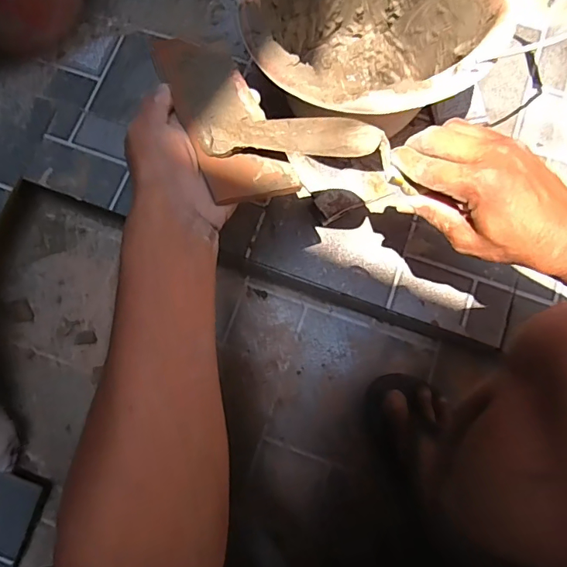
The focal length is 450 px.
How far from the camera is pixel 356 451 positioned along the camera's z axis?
0.649m

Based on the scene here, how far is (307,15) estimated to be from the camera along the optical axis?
592 millimetres

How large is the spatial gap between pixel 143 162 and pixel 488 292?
19.24 inches

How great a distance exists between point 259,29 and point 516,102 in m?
0.414

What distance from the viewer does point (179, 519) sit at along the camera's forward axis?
28.0 cm

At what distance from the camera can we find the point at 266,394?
0.669 metres

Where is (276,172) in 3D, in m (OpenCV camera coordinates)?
(-0.006, -0.089, 0.354)

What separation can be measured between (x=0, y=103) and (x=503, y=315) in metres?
0.782

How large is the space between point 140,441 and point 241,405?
1.293 ft

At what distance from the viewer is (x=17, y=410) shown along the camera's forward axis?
0.647 meters

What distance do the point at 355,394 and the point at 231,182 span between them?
41.6 centimetres

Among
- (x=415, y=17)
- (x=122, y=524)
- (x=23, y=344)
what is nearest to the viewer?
(x=122, y=524)

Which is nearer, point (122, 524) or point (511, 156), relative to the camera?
point (122, 524)

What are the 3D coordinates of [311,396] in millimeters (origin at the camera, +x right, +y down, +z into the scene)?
(39, 160, 666)

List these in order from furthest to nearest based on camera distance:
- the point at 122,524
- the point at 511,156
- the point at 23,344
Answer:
the point at 23,344 → the point at 511,156 → the point at 122,524

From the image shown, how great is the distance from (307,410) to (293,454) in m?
0.063

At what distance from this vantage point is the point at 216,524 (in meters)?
0.298

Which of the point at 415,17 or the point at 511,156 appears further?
the point at 415,17

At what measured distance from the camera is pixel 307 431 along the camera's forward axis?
26.10 inches

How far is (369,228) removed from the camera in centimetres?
62.3

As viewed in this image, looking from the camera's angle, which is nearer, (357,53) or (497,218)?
(497,218)

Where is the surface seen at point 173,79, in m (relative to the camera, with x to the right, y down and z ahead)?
(-0.097, -0.180, 0.383)

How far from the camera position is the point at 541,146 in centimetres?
64.4
